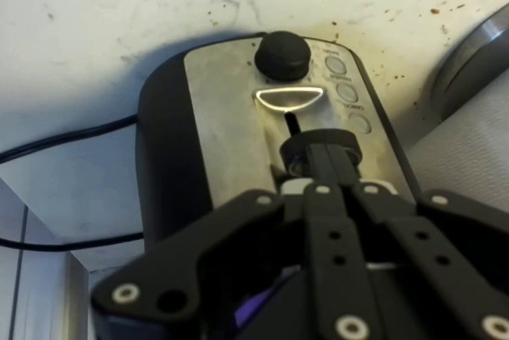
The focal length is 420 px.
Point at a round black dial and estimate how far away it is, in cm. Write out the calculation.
Position in the image: (284, 56)
Endpoints: (258, 47), (308, 66)
Apparent span = √((308 − 258)² + (66 − 47)²) = 53 px
Real span ≈ 2.8 cm
Distance from the camera = focal length × real span ÷ apparent span = 420 × 2.8 ÷ 53 = 22.2 cm
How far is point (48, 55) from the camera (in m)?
0.237
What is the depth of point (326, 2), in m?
0.246
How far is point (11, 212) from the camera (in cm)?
56.5
